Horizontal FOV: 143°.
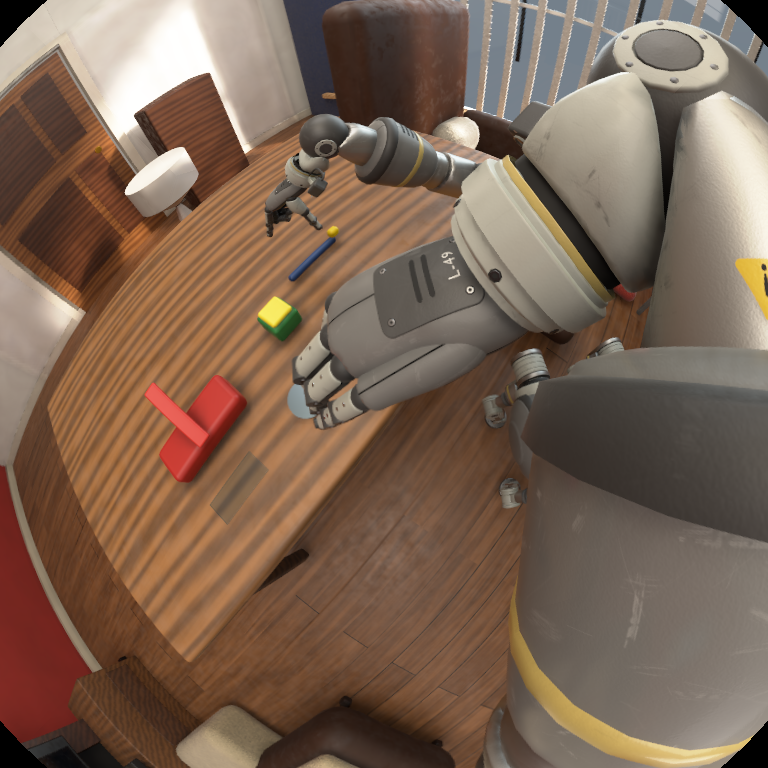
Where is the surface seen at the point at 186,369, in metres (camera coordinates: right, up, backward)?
(-0.410, 0.030, -0.549)

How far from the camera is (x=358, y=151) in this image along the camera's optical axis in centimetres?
35.3

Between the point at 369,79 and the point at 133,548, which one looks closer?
the point at 133,548

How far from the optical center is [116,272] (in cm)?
187.0

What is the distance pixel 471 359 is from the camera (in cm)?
10.5

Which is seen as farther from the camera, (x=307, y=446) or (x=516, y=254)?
(x=307, y=446)

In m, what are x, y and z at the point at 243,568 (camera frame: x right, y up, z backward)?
(-0.238, -0.313, -0.419)

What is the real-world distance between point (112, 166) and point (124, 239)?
2.226ft

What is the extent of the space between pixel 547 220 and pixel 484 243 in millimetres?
19

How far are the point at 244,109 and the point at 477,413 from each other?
3.258m

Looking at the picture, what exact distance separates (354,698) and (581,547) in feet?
5.430

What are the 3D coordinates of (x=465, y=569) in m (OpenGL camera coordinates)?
(0.333, -0.757, -1.070)

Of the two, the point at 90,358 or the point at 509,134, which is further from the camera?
the point at 509,134

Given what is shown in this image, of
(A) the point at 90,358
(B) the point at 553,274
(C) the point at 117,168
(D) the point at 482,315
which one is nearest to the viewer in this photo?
(B) the point at 553,274

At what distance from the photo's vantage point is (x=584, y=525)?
34mm

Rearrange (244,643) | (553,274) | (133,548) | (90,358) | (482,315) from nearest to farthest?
(553,274), (482,315), (133,548), (90,358), (244,643)

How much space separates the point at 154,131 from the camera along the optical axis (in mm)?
1137

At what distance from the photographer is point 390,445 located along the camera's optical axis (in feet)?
4.149

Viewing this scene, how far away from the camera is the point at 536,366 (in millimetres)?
776

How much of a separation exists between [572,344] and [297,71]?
3548mm

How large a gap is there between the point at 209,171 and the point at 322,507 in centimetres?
255.3

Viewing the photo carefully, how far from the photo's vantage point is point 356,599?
1059 mm

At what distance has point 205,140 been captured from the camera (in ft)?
4.892
